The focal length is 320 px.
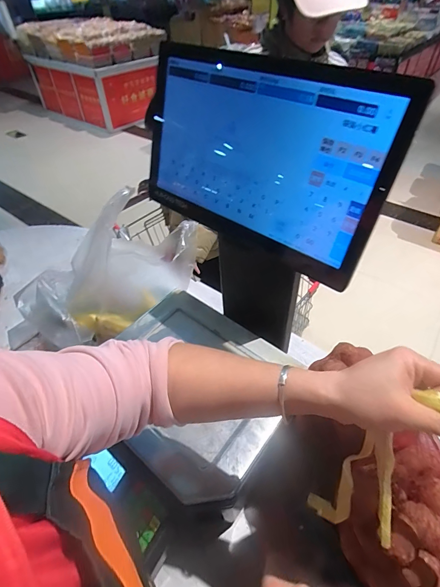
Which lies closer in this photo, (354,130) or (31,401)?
(31,401)

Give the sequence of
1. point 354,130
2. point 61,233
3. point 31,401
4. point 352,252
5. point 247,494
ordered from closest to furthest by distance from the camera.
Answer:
point 31,401 < point 354,130 < point 352,252 < point 247,494 < point 61,233

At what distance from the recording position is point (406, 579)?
31.4 cm

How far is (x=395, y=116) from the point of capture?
294 mm

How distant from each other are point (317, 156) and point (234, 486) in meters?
0.456

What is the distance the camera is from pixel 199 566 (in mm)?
538

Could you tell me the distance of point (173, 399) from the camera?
0.348 metres

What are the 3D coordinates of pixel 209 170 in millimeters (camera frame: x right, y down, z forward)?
(-15, -186, 469)

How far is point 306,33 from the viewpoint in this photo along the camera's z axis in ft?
2.460

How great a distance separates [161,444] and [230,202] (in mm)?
388

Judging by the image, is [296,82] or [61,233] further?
[61,233]

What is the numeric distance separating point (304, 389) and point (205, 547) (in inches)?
16.51

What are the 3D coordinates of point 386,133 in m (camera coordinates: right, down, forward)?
(0.167, -0.162, 0.307)

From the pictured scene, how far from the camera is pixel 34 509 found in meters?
0.217

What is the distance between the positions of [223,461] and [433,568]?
10.53 inches

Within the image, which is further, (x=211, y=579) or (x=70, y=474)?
(x=211, y=579)

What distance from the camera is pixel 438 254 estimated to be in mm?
2023

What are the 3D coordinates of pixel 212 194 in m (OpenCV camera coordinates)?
(-0.011, -0.153, 0.479)

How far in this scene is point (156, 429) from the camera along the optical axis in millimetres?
524

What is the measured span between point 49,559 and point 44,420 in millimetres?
83

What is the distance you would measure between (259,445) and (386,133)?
453 mm

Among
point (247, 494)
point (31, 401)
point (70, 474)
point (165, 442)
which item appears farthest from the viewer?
point (247, 494)

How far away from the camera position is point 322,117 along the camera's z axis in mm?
343
